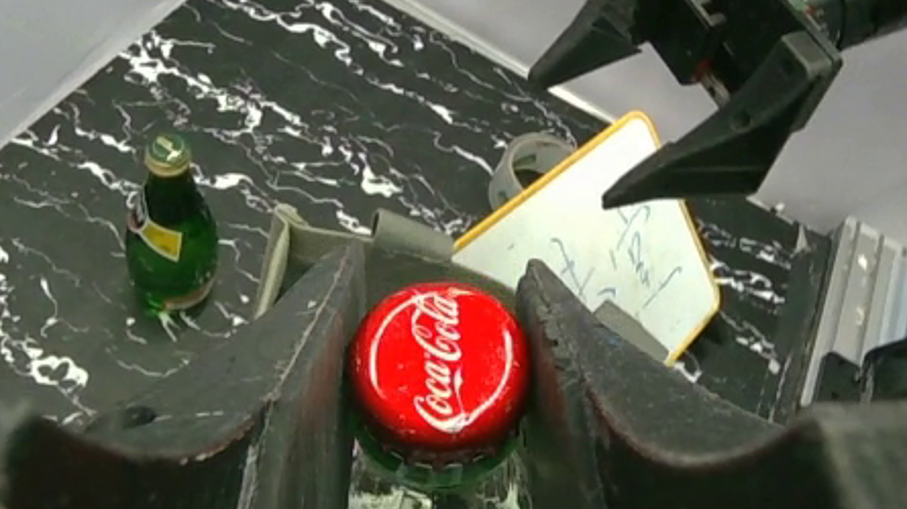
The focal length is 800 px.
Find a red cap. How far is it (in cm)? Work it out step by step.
Position in the image: (439, 349)
Opposite edges: (439, 284), (439, 450)
Apparent span = 450 − 284 = 166 px
True span ≈ 2.4 cm
Depth = focal length × true span ÷ apparent span = 800 × 2.4 ÷ 166 = 11.6 cm
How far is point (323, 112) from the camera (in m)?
0.81
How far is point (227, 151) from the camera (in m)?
0.75
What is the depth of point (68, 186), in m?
0.69
